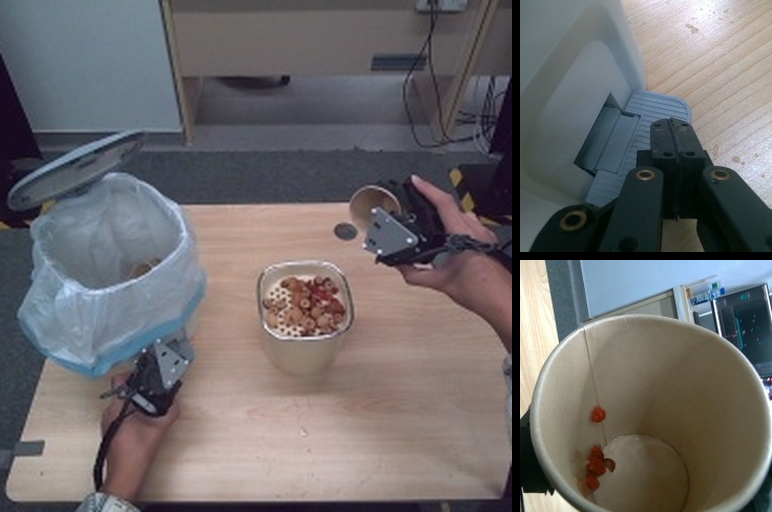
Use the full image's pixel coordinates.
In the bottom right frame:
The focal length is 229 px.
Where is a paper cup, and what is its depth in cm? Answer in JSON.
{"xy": [655, 412], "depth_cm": 13.3}
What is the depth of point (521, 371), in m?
0.365
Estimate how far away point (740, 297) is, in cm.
159.2
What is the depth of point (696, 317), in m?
1.583
